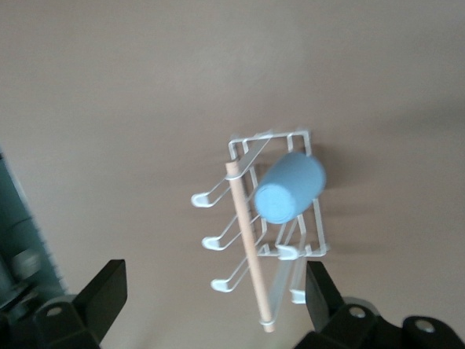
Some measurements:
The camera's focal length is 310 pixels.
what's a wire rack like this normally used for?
holding or drying dishes

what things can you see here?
a white wire rack with a wooden bar, a blue cup-like object, and black gripper fingers on a plain pale surface.

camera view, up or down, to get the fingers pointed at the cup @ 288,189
up

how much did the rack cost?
i can't tell its price from the photo.

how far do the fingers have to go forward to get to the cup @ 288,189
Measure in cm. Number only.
19.4

